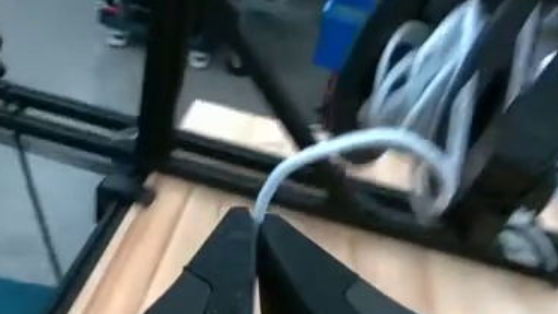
- Give me the depth of point (x=301, y=83). Use centimeters.
- I'd say 250.2 centimeters.
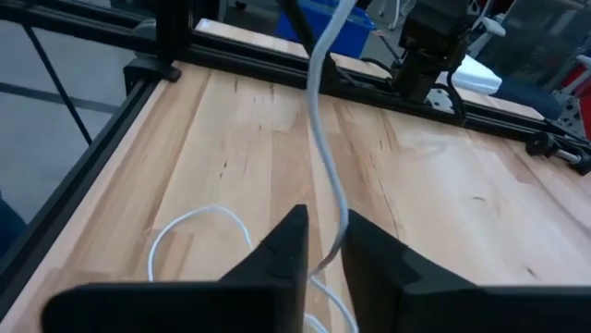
- Give me the depth of point (x=368, y=233). Use centimeters.
- I'd say 8.3 centimeters.
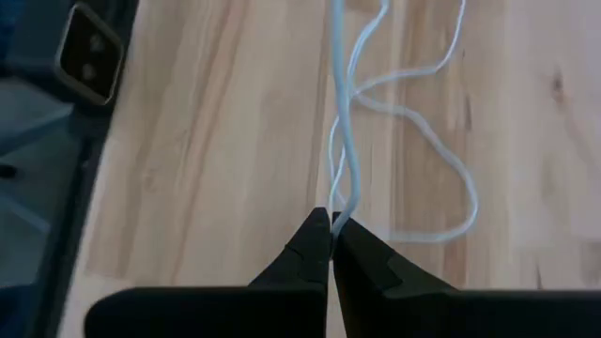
- Give me the depth of point (x=380, y=209). Use centimeters.
- I'd say 19.9 centimeters.
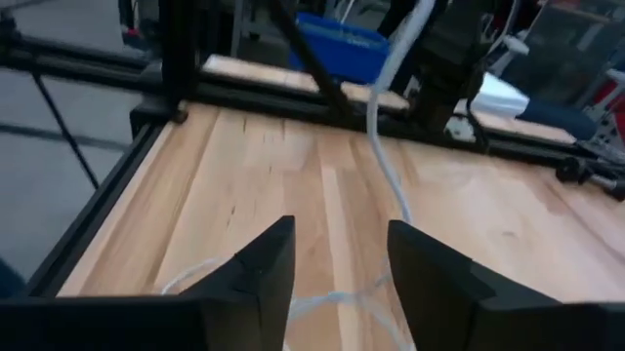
- Give me the depth of point (x=404, y=253). Use centimeters.
- I'd say 8.9 centimeters.
